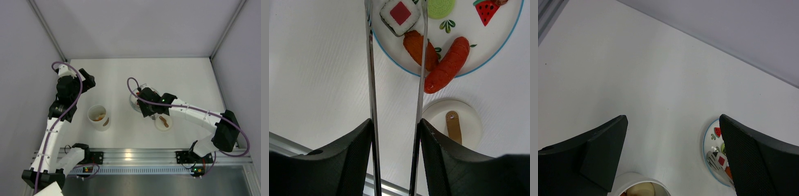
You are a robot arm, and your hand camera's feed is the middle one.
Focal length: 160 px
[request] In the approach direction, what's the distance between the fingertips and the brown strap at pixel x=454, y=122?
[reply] Around 0.050 m
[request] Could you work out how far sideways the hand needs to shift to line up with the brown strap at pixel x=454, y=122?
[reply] Right by 0.089 m
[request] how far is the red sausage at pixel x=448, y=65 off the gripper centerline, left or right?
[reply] Right by 0.069 m
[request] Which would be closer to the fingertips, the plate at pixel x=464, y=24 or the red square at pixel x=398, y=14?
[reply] The red square
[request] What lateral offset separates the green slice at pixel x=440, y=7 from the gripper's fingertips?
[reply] Right by 0.061 m
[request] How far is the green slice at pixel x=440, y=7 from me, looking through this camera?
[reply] Around 0.218 m
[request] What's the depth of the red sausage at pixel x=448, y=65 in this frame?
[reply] Around 0.210 m
